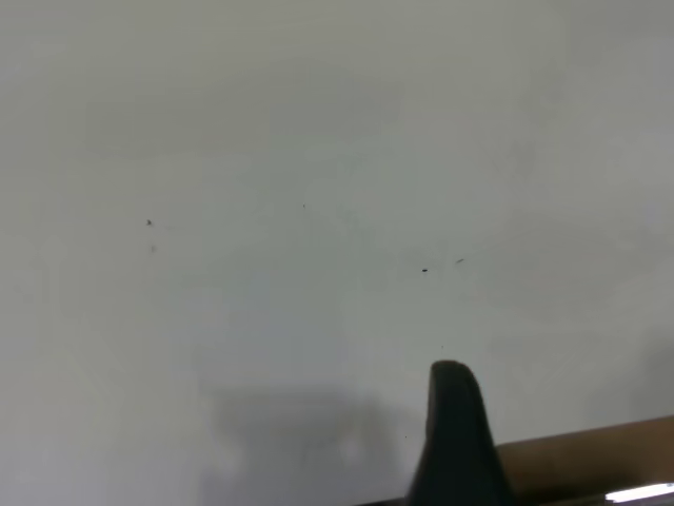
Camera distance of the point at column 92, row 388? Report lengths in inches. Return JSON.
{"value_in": 18.6}
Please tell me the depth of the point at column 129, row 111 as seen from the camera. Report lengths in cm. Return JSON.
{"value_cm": 50.6}
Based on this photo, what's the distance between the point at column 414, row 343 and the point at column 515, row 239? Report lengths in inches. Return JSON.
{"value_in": 4.4}
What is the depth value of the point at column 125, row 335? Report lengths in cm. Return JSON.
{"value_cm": 47.8}
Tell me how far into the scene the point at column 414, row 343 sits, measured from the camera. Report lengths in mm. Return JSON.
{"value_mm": 481}
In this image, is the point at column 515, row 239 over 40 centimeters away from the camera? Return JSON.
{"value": true}
